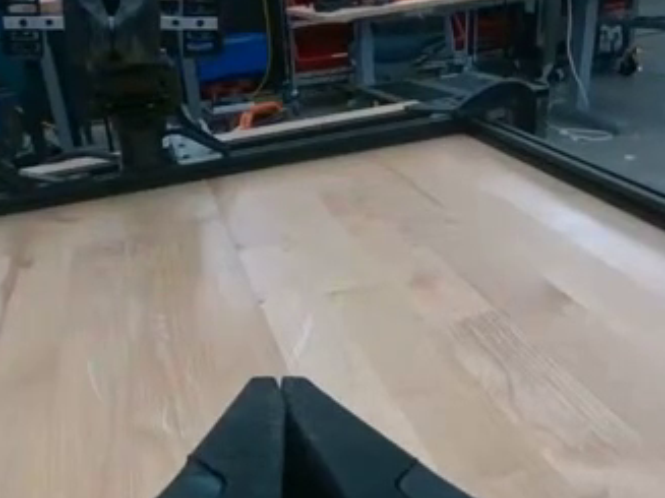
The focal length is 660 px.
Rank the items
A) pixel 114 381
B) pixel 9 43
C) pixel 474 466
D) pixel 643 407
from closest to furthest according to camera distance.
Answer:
1. pixel 474 466
2. pixel 643 407
3. pixel 114 381
4. pixel 9 43

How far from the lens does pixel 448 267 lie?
495 millimetres

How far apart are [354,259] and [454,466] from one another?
22.9 cm

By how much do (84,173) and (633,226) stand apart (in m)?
0.544

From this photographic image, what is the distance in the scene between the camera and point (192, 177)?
2.387 ft

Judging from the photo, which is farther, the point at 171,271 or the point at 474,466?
the point at 171,271

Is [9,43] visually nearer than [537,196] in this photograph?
Yes

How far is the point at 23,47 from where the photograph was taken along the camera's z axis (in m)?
0.520

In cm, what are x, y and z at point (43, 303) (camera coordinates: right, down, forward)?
(-22.6, 4.2, 48.4)

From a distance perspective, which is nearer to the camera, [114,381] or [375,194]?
[114,381]

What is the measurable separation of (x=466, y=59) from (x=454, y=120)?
150.67 inches

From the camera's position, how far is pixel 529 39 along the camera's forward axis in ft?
14.955

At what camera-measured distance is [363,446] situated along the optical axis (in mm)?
80

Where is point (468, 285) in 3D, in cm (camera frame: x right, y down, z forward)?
(9.0, 2.6, 46.8)

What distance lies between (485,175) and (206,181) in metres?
0.289

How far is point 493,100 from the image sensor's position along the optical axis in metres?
0.800

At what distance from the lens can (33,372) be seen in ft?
1.300

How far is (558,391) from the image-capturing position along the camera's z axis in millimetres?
362

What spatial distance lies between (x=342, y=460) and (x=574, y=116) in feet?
13.374

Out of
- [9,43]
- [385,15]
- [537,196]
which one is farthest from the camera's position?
[385,15]

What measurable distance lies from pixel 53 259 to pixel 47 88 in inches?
93.47

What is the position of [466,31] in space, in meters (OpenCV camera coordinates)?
(0.798, -1.335, 4.319)

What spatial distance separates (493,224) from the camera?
1.840ft
